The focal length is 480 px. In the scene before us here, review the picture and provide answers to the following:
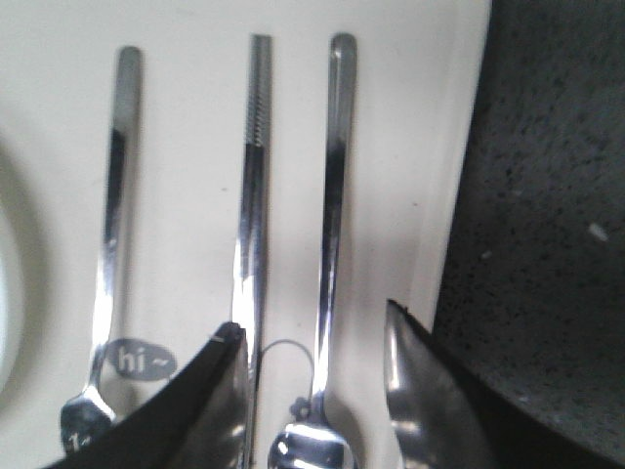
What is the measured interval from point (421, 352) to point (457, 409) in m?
0.019

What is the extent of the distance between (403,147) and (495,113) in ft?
0.110

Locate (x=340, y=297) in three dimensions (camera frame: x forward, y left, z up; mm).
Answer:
(184, -12, -28)

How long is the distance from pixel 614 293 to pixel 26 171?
9.11 inches

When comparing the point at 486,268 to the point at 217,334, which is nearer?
the point at 217,334

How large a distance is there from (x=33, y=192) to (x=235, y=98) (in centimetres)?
9.5

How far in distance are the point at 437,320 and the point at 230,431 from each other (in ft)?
0.348

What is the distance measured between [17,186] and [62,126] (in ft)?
0.108

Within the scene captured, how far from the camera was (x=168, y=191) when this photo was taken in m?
0.193

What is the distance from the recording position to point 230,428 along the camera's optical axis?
9.5cm

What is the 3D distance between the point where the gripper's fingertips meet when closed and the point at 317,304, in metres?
0.069

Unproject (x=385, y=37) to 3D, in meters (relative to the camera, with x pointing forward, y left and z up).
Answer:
(0.173, -0.027, 0.066)

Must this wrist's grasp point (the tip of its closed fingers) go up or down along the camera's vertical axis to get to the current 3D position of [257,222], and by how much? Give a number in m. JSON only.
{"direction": "up", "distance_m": 0.032}

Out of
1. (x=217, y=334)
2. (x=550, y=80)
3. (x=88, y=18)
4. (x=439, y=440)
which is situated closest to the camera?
(x=439, y=440)

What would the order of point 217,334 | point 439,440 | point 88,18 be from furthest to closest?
point 88,18 → point 217,334 → point 439,440

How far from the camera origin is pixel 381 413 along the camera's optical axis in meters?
0.184

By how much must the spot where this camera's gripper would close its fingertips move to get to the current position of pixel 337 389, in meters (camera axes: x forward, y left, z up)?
(0.070, -0.008, -0.032)

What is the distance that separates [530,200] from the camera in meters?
0.172

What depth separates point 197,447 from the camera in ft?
0.234

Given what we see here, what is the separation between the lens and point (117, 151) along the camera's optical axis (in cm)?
19.3

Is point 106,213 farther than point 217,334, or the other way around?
point 106,213

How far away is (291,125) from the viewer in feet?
0.598

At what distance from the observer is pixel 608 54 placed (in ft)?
0.537

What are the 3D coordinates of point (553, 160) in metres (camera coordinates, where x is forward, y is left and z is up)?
(0.169, -0.085, 0.022)

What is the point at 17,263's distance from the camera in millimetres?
204

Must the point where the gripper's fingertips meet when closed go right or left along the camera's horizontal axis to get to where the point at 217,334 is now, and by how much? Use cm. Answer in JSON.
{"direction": "left", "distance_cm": 2.3}

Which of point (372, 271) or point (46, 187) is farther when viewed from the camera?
point (46, 187)
